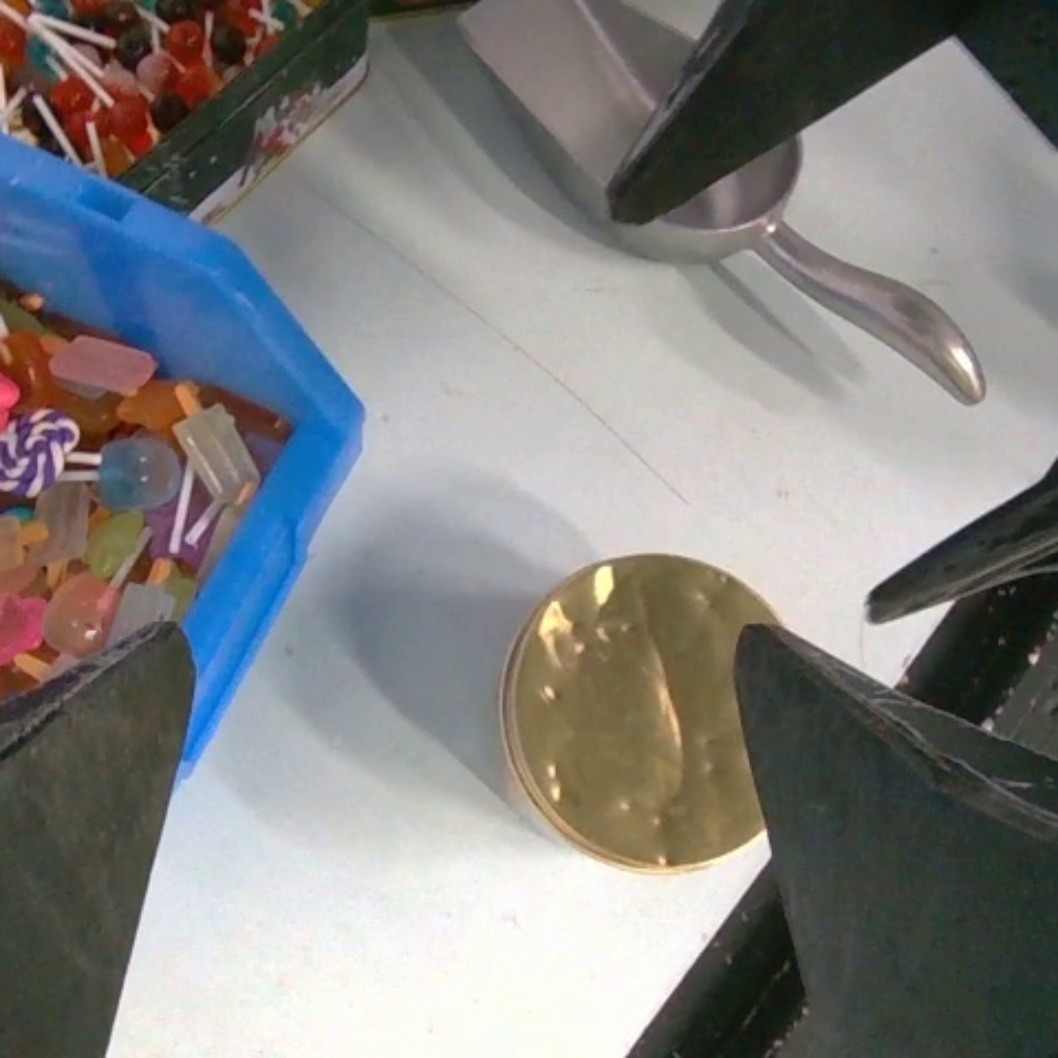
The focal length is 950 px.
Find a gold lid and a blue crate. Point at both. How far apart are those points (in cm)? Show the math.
Gold lid: at (622, 717), depth ~ 24.6 cm
Blue crate: at (148, 276), depth ~ 23.2 cm
Difference across the image ~ 16.2 cm
Depth difference = 24.6 - 23.2 = 1.4 cm
Total distance = sqrt(difference across the image**2 + depth difference**2) = sqrt(16.2**2 + 1.4**2) = 16.3 cm
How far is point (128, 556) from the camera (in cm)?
26.3
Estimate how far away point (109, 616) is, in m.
0.26
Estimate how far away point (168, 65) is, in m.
0.35
